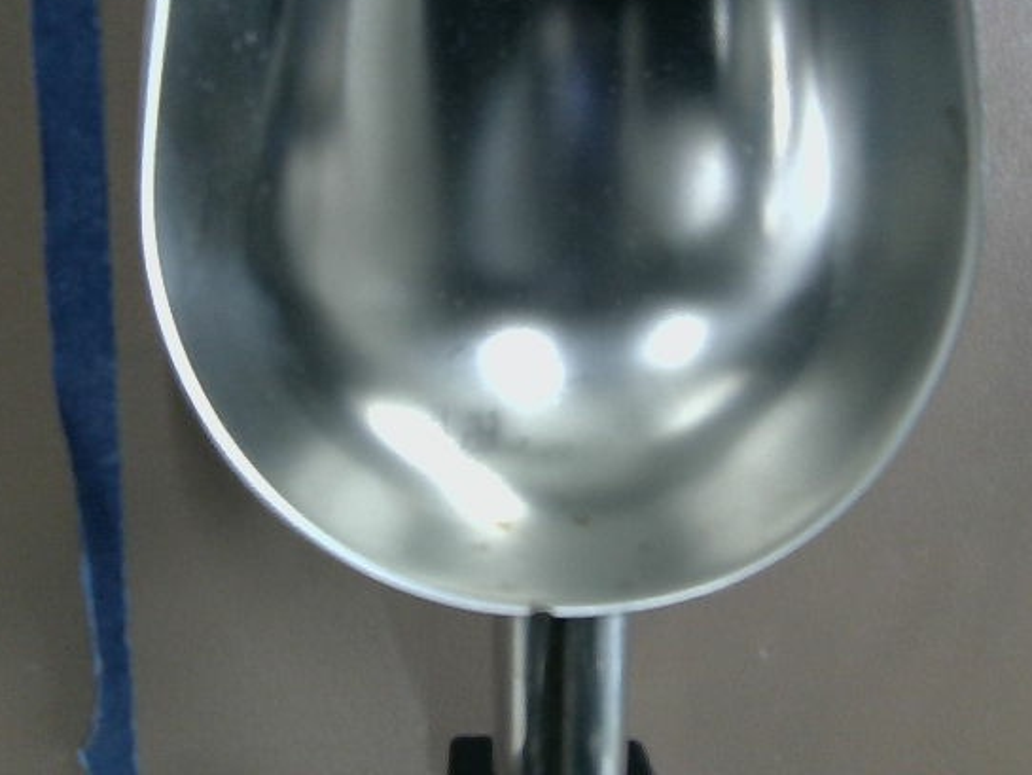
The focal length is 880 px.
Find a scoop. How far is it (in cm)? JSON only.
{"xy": [561, 179], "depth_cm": 13.2}
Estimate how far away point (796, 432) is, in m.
0.12
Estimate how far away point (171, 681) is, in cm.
15.5
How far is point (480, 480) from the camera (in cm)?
11.9
